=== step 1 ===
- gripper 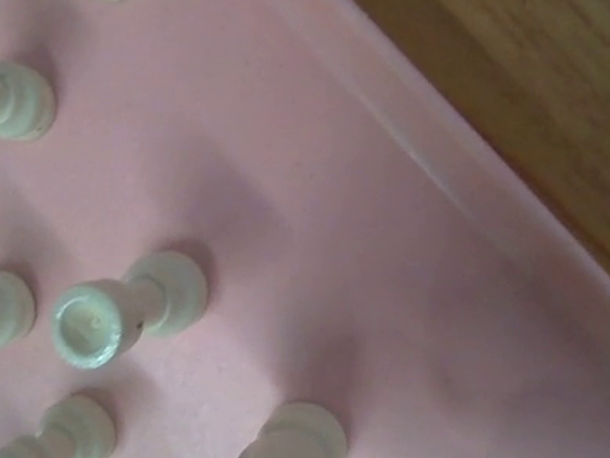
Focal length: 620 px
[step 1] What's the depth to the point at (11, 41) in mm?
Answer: 126
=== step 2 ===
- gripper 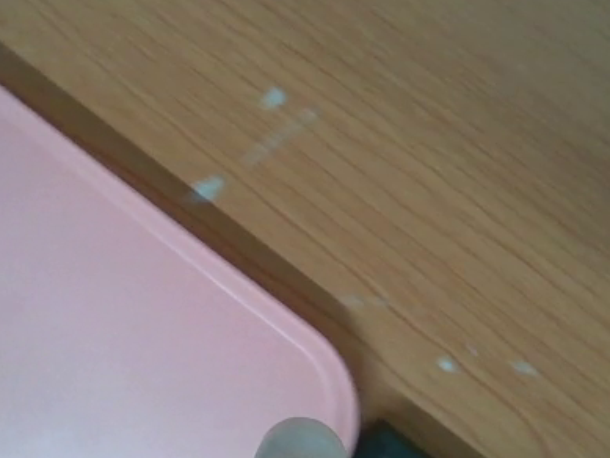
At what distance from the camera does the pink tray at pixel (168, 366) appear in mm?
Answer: 210
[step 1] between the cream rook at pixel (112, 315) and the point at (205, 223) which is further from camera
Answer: point at (205, 223)
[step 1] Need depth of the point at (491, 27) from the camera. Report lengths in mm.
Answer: 106
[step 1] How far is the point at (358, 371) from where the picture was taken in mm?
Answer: 113
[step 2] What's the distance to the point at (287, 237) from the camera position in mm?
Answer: 211
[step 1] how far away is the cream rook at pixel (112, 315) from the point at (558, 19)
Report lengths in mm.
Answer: 85
